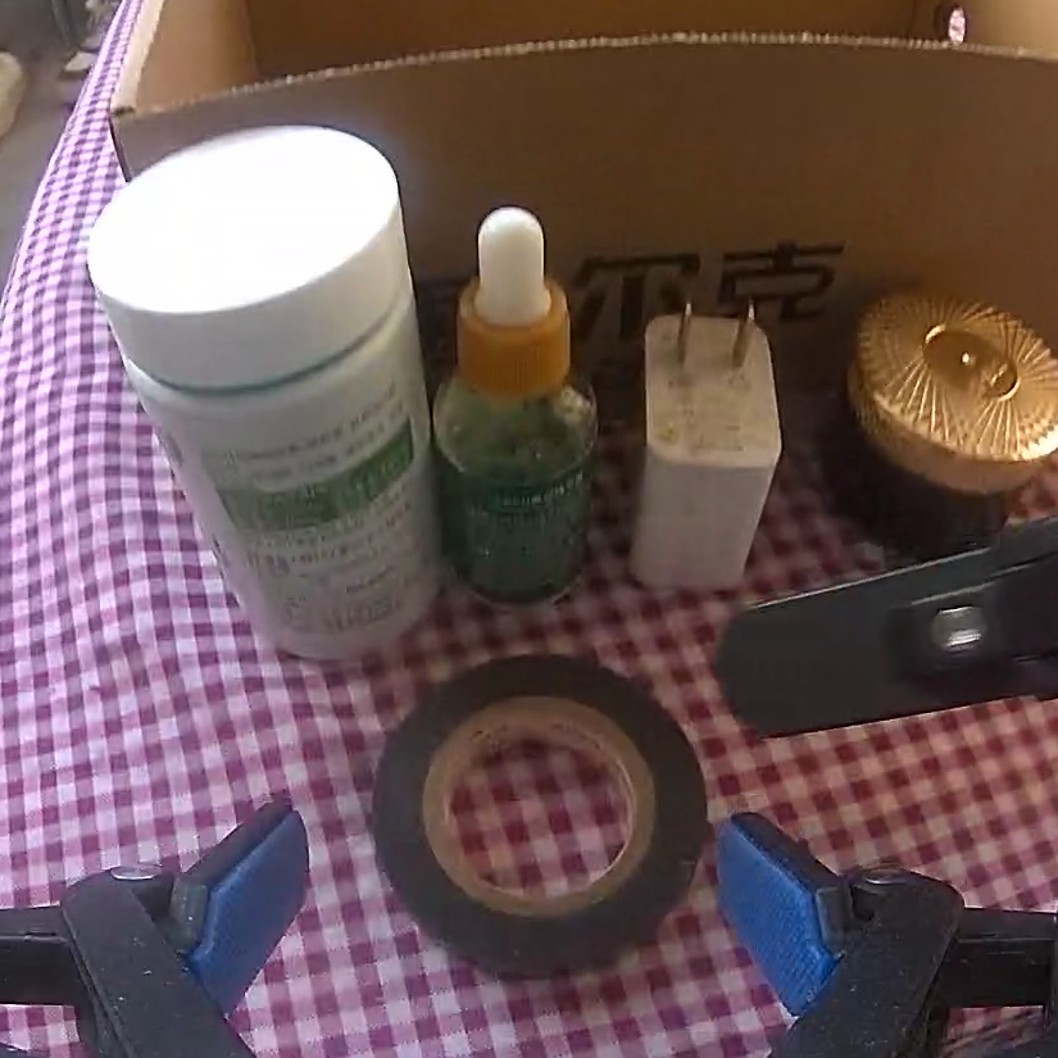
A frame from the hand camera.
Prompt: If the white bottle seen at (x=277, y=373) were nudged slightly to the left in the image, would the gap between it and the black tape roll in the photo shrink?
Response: No

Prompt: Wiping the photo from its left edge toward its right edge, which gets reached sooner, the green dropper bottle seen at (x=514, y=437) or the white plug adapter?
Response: The green dropper bottle

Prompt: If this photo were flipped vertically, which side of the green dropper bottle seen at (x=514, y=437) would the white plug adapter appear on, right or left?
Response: Right

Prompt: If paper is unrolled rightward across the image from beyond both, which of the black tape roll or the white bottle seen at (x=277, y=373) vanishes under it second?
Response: The black tape roll

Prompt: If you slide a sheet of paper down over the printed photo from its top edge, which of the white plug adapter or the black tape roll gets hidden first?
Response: The white plug adapter

